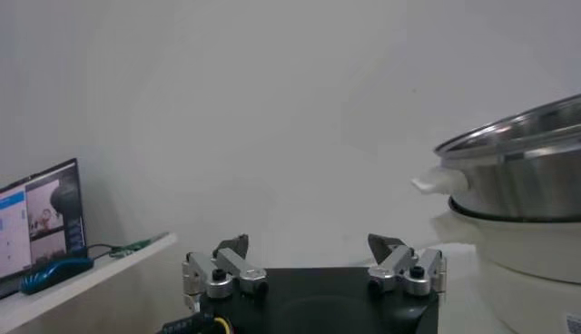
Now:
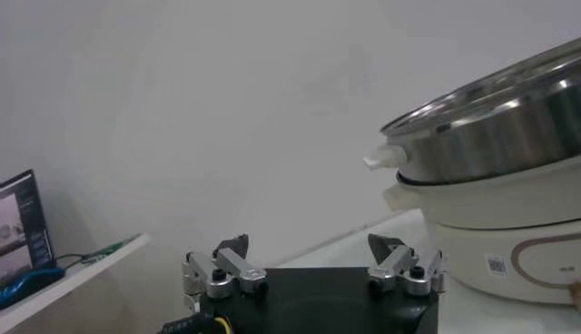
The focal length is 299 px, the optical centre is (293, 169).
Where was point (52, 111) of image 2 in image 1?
[100, 103]
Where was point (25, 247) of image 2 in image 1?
[62, 232]
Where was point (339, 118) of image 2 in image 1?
[383, 133]
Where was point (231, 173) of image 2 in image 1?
[265, 180]
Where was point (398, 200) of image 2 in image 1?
[451, 231]
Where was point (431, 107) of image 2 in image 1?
[495, 128]
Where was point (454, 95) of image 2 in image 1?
[524, 117]
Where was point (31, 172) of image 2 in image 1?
[75, 161]
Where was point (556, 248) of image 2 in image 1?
out of view
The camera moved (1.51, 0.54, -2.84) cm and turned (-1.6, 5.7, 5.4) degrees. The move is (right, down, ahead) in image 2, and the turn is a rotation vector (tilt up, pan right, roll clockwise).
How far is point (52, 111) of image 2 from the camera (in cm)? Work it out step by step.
Same point in image 1: (100, 103)
Lens distortion: small
Without the rotation = (100, 103) rotated by (1.6, -5.7, -5.4) degrees = (47, 110)
Disparity in x = 47 - 52 = -5 px, too small to triangulate
Depth: about 70.1 cm
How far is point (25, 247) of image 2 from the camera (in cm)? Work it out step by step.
Same point in image 1: (62, 232)
Lens distortion: small
Without the rotation = (62, 232) rotated by (1.6, -5.7, -5.4) degrees = (20, 253)
Disparity in y = 253 - 247 = 6 px, too small to triangulate
Depth: about 67.0 cm
